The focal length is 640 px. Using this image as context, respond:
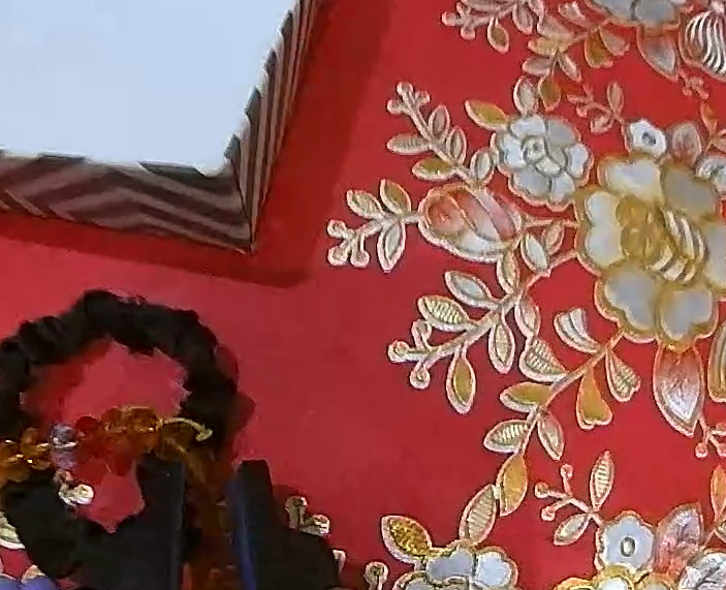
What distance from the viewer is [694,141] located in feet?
0.554

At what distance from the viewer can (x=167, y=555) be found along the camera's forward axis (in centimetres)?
8.4

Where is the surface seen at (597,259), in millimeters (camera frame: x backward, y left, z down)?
(-154, -60, -9)

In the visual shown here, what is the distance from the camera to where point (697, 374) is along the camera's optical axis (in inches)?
5.60

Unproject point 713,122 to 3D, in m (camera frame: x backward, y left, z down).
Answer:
(-0.172, -0.112, -0.052)

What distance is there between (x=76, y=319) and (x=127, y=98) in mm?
71

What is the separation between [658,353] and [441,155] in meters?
0.075

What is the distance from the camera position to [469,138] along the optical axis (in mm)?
168

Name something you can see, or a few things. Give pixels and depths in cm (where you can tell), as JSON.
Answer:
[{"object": "red floral cloth", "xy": [654, 207], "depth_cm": 16.0}, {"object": "amber bead bracelet", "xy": [86, 445]}, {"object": "black scrunchie", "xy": [117, 352], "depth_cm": 14.5}]

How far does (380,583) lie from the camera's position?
4.91 inches

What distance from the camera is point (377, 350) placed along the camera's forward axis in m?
0.145

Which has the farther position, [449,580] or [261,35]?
[261,35]

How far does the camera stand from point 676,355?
0.144 metres

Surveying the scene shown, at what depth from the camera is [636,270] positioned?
0.501 feet

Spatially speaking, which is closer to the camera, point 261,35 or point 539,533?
point 539,533

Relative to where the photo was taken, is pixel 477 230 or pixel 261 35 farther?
pixel 261 35

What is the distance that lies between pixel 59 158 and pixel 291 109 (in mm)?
61

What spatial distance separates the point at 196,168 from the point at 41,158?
3.6 centimetres
